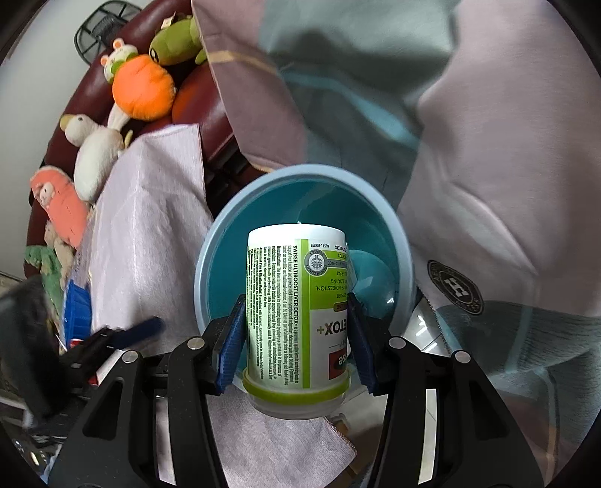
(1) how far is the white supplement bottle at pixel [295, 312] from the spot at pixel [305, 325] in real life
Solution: 7 millimeters
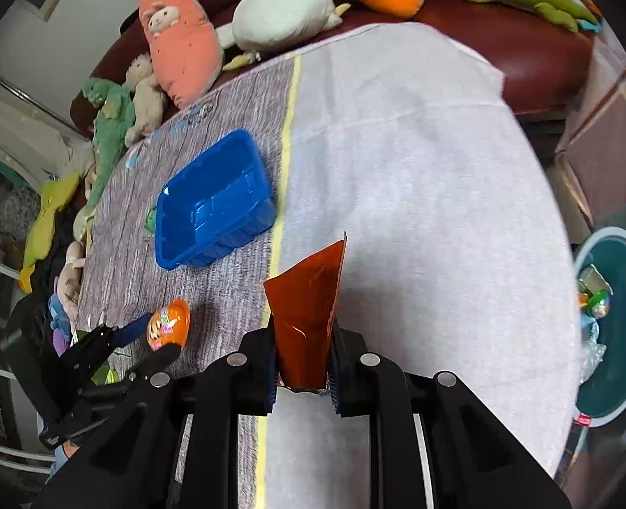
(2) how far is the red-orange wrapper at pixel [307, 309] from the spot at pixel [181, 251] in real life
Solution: 215 millimeters
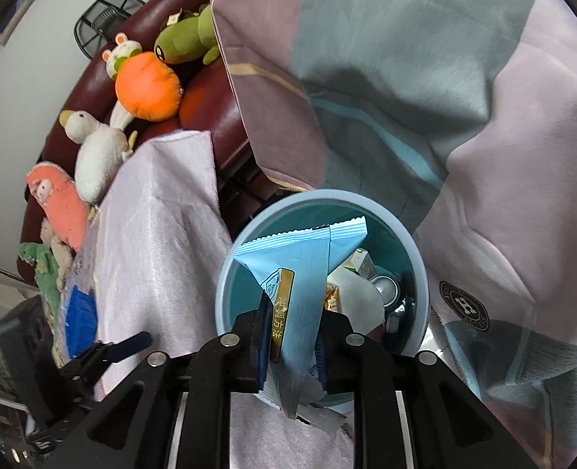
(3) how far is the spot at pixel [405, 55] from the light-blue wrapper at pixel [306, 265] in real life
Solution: 126 millimeters
